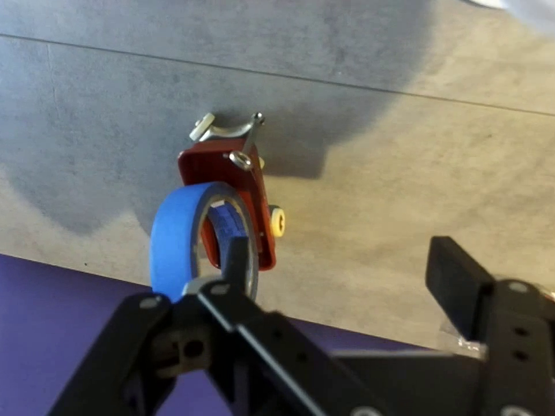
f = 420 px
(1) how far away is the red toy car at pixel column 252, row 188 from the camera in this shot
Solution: 25.5 cm
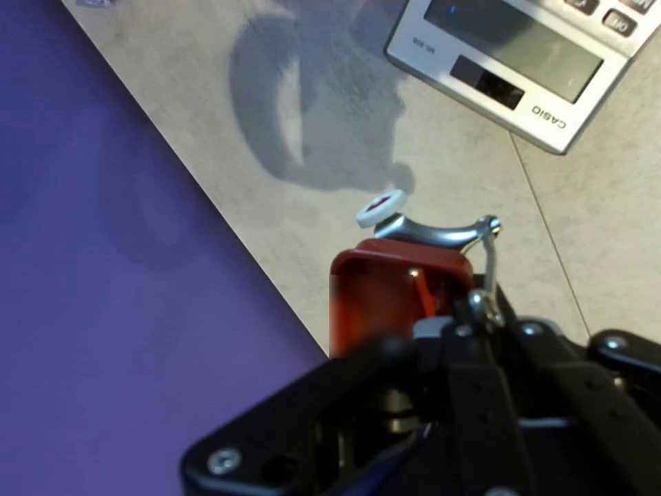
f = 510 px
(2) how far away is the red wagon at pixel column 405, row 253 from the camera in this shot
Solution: 15.1 cm
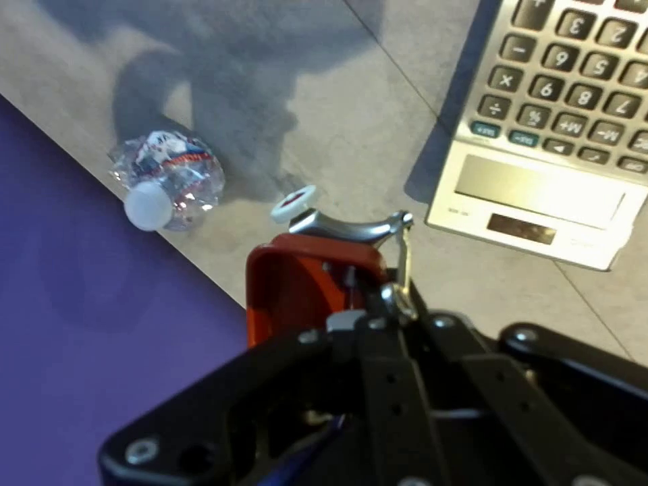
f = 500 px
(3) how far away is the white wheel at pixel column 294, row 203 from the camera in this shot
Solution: 17.4 cm
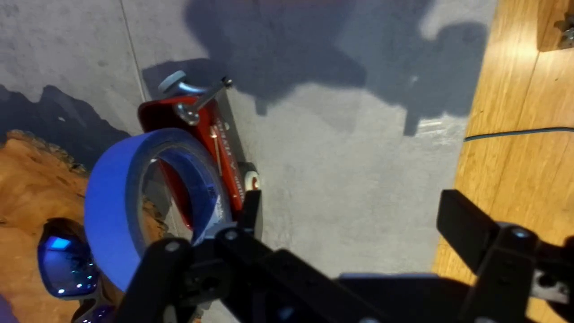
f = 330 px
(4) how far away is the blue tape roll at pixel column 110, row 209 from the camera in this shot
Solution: 15.1 cm
